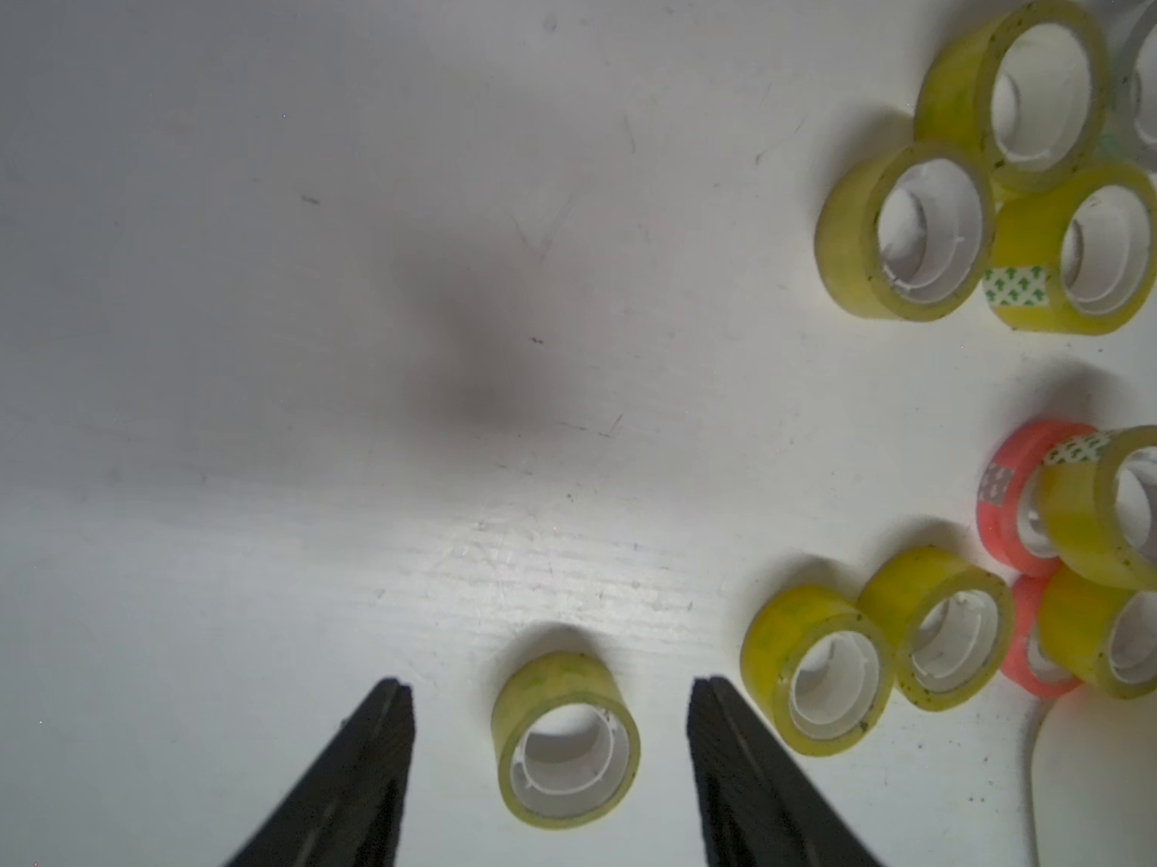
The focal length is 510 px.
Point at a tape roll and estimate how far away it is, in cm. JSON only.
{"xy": [829, 632], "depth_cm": 15.8}
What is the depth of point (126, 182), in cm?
11.4
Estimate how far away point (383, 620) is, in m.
0.144
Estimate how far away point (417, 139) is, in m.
0.125
